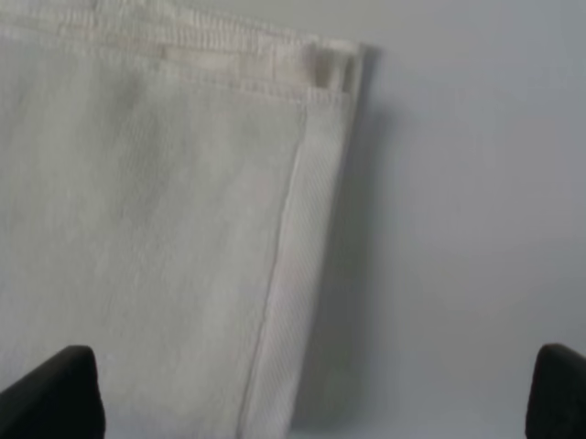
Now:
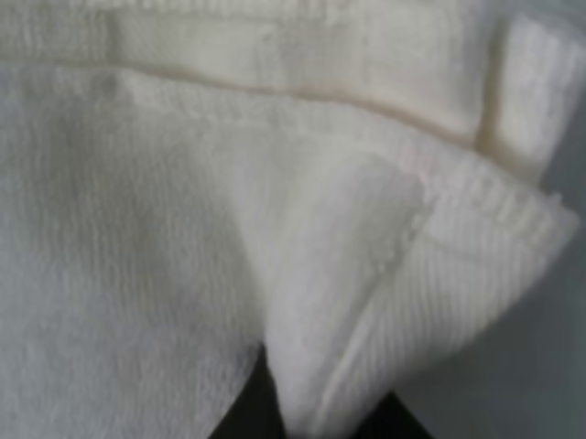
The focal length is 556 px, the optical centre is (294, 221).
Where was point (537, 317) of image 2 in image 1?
[349, 199]
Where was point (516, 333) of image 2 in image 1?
[341, 207]
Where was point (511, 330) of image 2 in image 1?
[338, 205]
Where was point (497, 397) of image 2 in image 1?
[334, 243]
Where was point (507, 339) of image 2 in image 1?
[337, 210]
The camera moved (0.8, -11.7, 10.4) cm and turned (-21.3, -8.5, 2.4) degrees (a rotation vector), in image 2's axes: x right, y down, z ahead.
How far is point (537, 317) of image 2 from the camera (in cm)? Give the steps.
In image 1: (349, 199)
Lens distortion: small
With the camera's turn undone = (349, 199) rotated by (21.3, 8.5, -2.4) degrees = (439, -30)
Shift in y = -30 − 317 = -347 px
Pixels from centre = -30 − 221 = -251 px
Depth = (focal length × move down − pixels from centre × move ahead) / shift = (556 × (-11.7) − (-251) × 10.4) / (-347) = (-6505.2 − (-2610.4)) / (-347) = -3894.8 / (-347) = 11.2 cm
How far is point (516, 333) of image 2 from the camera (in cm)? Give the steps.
In image 1: (341, 207)
Lens distortion: small
With the camera's turn undone = (341, 207) rotated by (21.3, 8.5, -2.4) degrees = (429, -20)
Shift in y = -20 − 333 = -353 px
Pixels from centre = -20 − 221 = -241 px
Depth = (focal length × move down − pixels from centre × move ahead) / shift = (556 × (-11.7) − (-241) × 10.4) / (-353) = (-6505.2 − (-2506.4)) / (-353) = -3998.8 / (-353) = 11.3 cm
